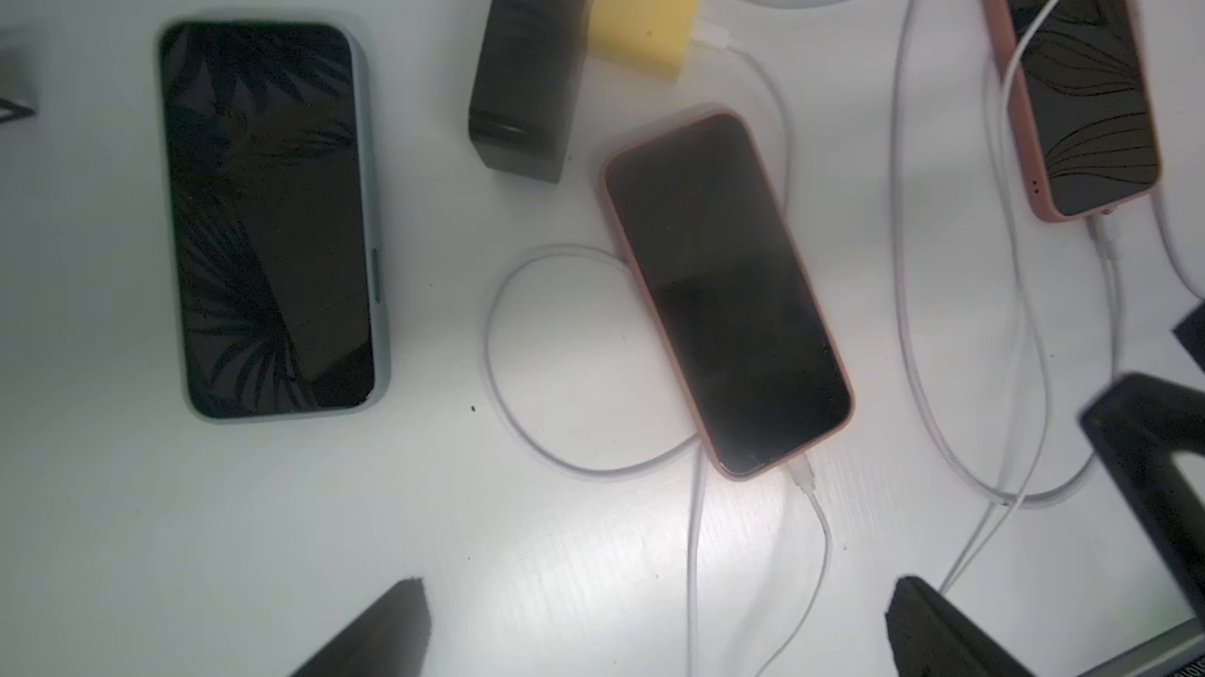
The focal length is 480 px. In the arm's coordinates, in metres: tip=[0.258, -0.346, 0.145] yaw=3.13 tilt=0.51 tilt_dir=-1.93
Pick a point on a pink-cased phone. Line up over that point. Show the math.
Pink-cased phone: at (608, 202)
Where the gripper would land: (604, 444)
Offset right in the image ≈ 0.001 m
Offset up in the image ≈ 0.103 m
Image right, in the arm's axes = (cos(yaw), sin(yaw)) = (cos(3.13), sin(3.13)) = (-1.000, 0.012)
Image up, in the arm's axes = (-sin(yaw), cos(yaw)) = (-0.012, -1.000)
Move = offset right * image right + offset up * image up = 0.001 * (-1.000, 0.012) + 0.103 * (-0.012, -1.000) = (-0.002, -0.103) m
New position = tip + move = (0.258, -0.346) + (-0.002, -0.103) = (0.256, -0.449) m
Length of the move = sqrt((-0.002)^2 + (-0.103)^2) = 0.103 m
Lined up before moving (within 0.02 m)? 0.103 >= 0.02, so no
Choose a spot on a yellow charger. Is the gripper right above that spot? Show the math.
Yellow charger: at (645, 1)
Where the gripper would land: (604, 444)
Offset right in the image ≈ 0.014 m
Offset up in the image ≈ 0.174 m
Image right, in the arm's axes = (cos(yaw), sin(yaw)) = (cos(3.13), sin(3.13)) = (-1.000, 0.012)
Image up, in the arm's axes = (-sin(yaw), cos(yaw)) = (-0.012, -1.000)
Move = offset right * image right + offset up * image up = 0.014 * (-1.000, 0.012) + 0.174 * (-0.012, -1.000) = (-0.016, -0.174) m
New position = tip + move = (0.258, -0.346) + (-0.016, -0.174) = (0.242, -0.520) m
Length of the move = sqrt((-0.016)^2 + (-0.174)^2) = 0.175 m
Lined up (within 0.02 m)? 0.175 >= 0.02, so no
